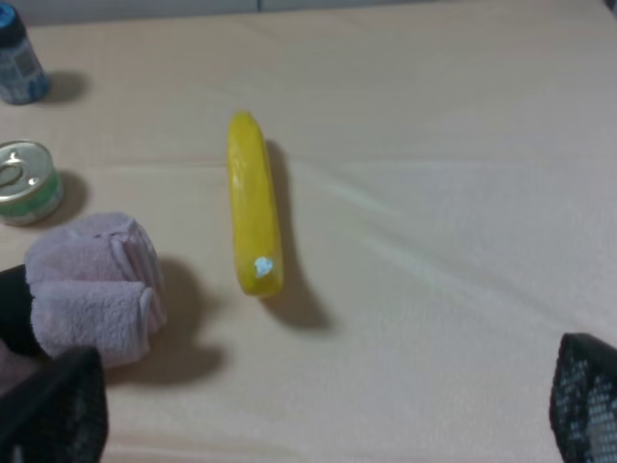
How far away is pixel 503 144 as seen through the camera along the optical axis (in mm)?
544

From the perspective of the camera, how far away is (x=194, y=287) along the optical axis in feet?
1.490

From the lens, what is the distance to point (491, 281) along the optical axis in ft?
1.508

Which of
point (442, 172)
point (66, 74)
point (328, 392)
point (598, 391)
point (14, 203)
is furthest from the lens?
point (66, 74)

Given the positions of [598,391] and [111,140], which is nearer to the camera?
[598,391]

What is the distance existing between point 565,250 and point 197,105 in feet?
1.172

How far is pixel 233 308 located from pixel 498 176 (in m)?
0.261

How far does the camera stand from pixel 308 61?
0.614 m

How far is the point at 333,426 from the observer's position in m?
0.394

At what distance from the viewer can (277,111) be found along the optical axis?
1.865 ft

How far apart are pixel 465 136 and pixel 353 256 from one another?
0.173 metres

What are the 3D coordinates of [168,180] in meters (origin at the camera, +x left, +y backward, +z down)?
(0.125, -0.517, -0.045)

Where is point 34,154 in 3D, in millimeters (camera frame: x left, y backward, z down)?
(226, -485, -63)

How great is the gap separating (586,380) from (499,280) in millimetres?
373

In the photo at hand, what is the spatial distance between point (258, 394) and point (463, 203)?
0.236 m

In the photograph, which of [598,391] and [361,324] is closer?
[598,391]

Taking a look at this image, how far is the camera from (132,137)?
0.547 m

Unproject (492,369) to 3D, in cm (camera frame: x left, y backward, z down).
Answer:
(-12.8, -41.7, 9.7)

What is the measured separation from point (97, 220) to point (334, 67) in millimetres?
310

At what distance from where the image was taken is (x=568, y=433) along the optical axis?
0.108 meters

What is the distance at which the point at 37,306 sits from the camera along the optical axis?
14.47 inches

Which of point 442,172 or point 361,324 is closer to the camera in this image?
point 361,324

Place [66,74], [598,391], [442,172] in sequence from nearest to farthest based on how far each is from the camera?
[598,391] → [442,172] → [66,74]
